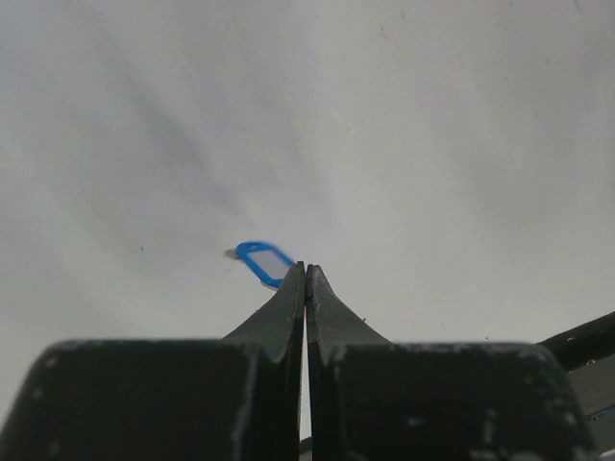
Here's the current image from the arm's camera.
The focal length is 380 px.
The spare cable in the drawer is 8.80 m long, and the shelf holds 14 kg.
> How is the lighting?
The lighting is dim and soft, with faint shadows on the pale surface.
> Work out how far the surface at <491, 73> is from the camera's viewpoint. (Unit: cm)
20.7
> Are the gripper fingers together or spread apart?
The gripper fingers are together, with their tips nearly touching.
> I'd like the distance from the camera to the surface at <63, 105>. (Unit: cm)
20.0
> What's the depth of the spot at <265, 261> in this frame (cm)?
24.6
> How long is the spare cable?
8.80 m
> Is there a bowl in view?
No, there isn't.
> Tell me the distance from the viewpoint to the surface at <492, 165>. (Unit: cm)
22.9
